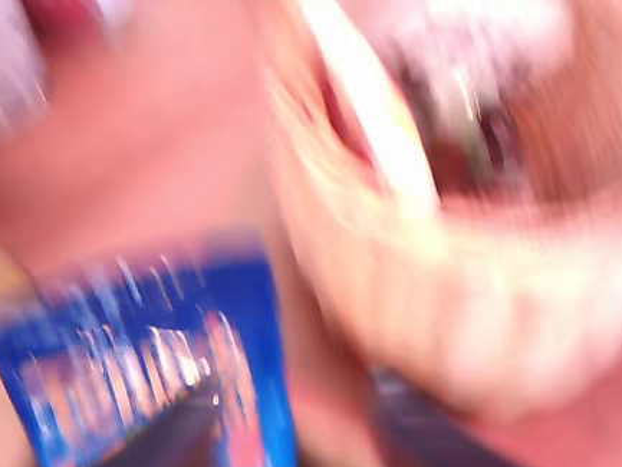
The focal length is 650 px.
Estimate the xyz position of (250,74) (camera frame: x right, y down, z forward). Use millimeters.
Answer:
(-41, -108, 443)

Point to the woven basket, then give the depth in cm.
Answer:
(494,270), 23.8 cm

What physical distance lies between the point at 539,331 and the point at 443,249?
0.200ft

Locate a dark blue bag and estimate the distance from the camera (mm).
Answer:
[151, 372], 241 mm

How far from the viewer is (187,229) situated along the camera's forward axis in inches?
14.78

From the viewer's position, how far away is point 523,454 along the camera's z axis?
1.006 feet

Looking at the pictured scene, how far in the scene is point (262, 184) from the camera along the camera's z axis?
1.284ft

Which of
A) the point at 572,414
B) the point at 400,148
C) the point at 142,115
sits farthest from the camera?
the point at 142,115

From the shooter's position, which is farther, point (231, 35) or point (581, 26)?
point (231, 35)

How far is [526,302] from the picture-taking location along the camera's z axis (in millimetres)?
247

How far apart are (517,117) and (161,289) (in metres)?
0.236

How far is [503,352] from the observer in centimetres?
27.9

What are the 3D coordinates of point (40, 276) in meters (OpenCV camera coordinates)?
(-0.152, 0.024, 0.358)

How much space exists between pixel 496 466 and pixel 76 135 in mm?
381

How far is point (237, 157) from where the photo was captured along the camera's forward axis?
404 millimetres

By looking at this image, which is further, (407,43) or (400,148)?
(407,43)

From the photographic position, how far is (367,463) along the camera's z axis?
30.5 cm

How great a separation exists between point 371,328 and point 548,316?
2.96 inches

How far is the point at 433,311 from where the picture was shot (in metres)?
0.265
